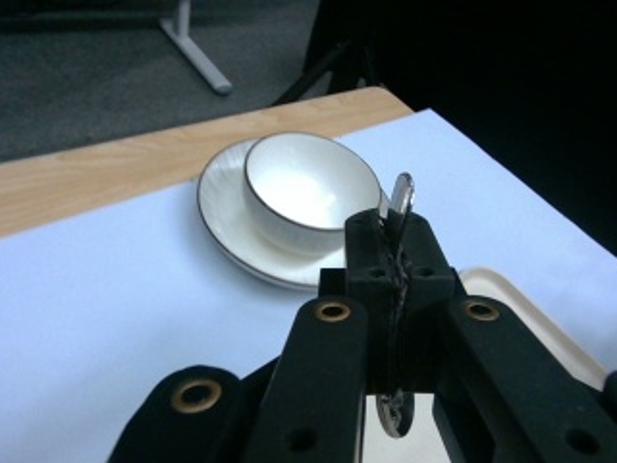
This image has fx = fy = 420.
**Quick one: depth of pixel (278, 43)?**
Around 203.3 centimeters.

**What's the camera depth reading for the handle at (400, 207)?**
The handle at (400, 207) sits about 10.7 centimeters away.

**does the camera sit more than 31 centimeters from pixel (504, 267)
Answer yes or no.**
yes

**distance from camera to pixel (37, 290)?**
Estimated at 30.1 centimeters.

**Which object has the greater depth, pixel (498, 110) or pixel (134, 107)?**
pixel (134, 107)

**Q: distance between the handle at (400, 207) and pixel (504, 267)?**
I'd say 38.9 centimeters.

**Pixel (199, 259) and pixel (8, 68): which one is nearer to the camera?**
Pixel (199, 259) is closer.

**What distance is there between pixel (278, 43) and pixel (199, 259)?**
Approximately 192.2 centimeters.

